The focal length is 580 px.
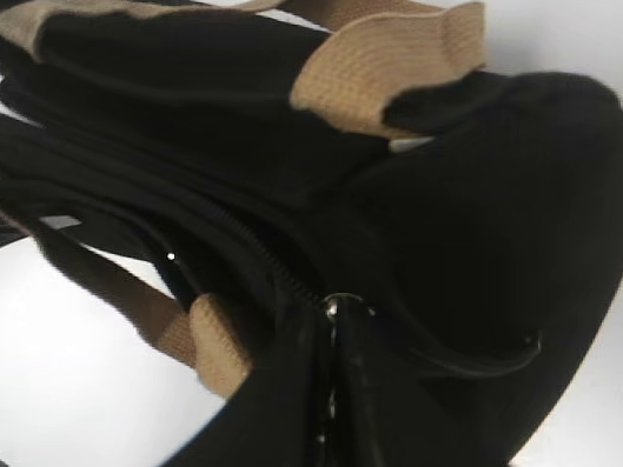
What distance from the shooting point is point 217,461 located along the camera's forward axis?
68 mm

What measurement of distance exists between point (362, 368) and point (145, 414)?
1.106ft

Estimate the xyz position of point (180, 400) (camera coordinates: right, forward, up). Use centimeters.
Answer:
(-8.4, 37.7, -10.8)

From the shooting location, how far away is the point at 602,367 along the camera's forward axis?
25.7cm

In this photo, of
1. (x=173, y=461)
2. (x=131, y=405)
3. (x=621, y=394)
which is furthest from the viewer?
(x=131, y=405)

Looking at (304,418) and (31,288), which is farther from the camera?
(31,288)

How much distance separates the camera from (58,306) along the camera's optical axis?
17.45 inches

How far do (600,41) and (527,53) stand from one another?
0.033m

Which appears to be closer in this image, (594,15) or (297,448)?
(297,448)

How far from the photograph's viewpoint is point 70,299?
43.8 cm

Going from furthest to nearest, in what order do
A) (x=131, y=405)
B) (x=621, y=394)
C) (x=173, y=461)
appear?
(x=131, y=405), (x=621, y=394), (x=173, y=461)

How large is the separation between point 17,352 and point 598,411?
41.3cm

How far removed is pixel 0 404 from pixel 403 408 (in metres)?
0.478

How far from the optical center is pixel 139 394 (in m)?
0.395

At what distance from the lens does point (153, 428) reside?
0.387 metres

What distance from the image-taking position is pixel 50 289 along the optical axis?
1.474ft

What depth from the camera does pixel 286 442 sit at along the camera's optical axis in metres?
0.072

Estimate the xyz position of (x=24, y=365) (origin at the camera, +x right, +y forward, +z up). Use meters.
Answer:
(-0.221, 0.458, -0.101)

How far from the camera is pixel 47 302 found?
450 mm

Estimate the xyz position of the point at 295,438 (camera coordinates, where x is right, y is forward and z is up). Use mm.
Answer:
(-2, 73, -26)

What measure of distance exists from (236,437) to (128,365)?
0.354m

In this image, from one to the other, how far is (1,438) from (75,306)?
0.130 metres

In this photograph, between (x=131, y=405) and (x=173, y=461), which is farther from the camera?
(x=131, y=405)
